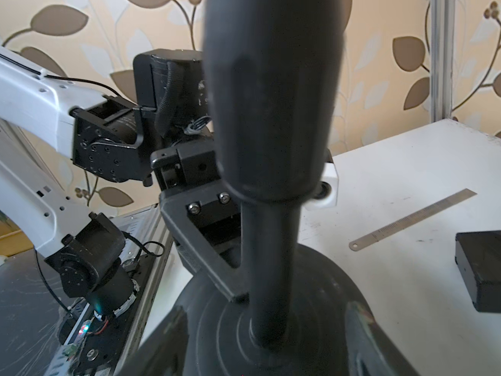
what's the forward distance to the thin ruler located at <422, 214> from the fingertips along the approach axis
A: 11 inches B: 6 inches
A
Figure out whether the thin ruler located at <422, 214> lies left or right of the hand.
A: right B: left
A
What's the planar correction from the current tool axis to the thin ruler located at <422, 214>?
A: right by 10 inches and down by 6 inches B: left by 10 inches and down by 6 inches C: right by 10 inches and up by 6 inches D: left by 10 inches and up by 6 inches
A
